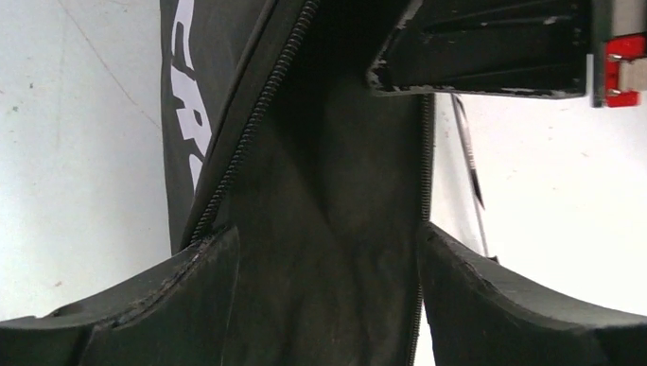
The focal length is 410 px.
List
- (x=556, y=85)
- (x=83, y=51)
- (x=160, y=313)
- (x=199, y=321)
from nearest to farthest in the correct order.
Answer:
(x=160, y=313), (x=199, y=321), (x=556, y=85), (x=83, y=51)

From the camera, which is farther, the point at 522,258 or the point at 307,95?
the point at 522,258

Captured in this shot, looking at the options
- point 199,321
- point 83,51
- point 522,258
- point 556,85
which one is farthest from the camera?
point 522,258

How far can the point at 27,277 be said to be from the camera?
27.8 centimetres

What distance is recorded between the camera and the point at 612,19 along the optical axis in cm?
9.9

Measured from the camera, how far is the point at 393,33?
153mm

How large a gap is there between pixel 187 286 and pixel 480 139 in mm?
275

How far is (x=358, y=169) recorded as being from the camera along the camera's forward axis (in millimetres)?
293

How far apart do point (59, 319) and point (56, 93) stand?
0.267 metres

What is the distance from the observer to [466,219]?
314mm

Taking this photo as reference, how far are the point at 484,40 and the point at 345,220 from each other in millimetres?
180

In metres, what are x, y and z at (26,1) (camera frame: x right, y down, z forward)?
(-0.203, -0.124, 0.279)

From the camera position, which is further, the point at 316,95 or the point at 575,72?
the point at 316,95

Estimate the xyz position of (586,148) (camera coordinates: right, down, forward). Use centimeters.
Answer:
(21.6, -2.9, 32.6)

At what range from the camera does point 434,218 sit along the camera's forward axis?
311 mm

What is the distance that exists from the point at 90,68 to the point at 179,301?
25.6cm

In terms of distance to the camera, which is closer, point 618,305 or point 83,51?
point 83,51

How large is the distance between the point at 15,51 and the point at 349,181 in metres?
0.245

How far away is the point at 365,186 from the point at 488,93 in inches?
6.30

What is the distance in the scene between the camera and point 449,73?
14.9 centimetres

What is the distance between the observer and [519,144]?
320 millimetres

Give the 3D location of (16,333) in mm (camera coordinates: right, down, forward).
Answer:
(-33, 16, 44)

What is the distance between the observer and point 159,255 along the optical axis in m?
0.288
